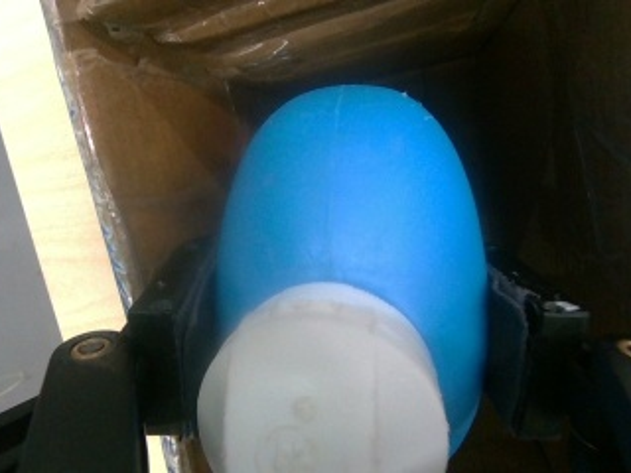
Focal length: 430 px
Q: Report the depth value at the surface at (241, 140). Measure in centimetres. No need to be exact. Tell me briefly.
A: Relative to the camera, the surface at (241, 140) sits at a depth of 15cm.
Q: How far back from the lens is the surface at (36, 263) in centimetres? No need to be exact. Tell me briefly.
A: The depth of the surface at (36, 263) is 104cm.
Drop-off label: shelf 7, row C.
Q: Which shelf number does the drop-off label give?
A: Shelf 7
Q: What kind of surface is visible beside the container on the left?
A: It is a light wooden surface.
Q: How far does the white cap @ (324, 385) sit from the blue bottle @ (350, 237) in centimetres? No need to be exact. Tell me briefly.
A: Measured point to point, the blue bottle @ (350, 237) and the white cap @ (324, 385) are 3cm apart.
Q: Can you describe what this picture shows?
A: A black two-fingered gripper is holding a blue bottle with a white cap over an open cardboard box.
